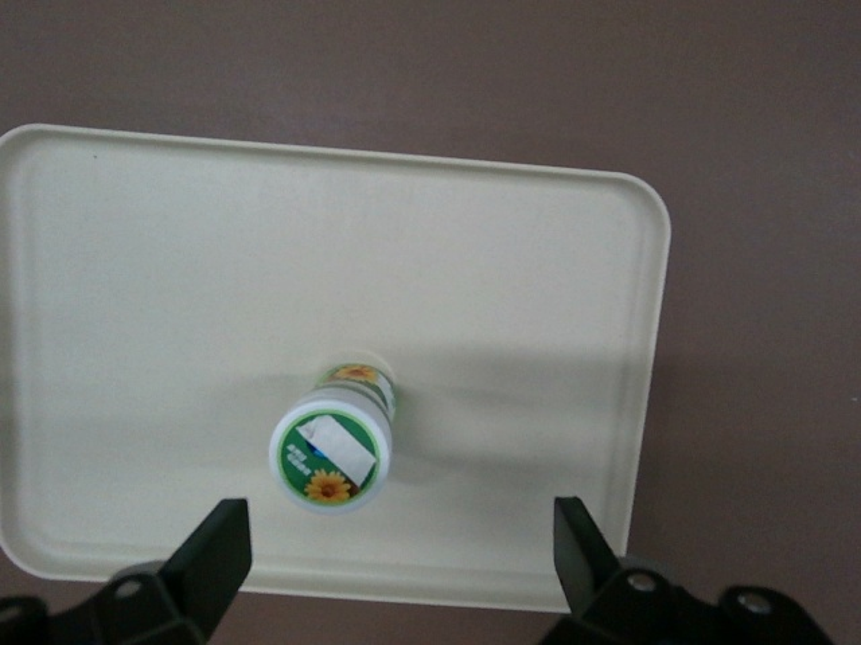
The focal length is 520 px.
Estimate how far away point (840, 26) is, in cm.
28.9
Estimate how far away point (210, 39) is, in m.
0.284
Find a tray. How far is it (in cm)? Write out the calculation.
Location: (511, 268)
Opposite edges: (301, 594), (338, 151)
Span in pixels = sqrt((338 - 301)^2 + (594 - 151)^2) = 445 px
Real span: about 27.1 cm
Distance = focal length * real span / span in pixels = 520 * 27.1 / 445 = 31.7 cm
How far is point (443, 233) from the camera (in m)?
0.299
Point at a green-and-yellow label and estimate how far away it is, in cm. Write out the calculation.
Location: (332, 452)
Opposite edges: (279, 457), (378, 457)
Span in pixels = 378 - 279 = 99 px
Real span: about 4.4 cm
Distance = focal length * real span / span in pixels = 520 * 4.4 / 99 = 23.1 cm
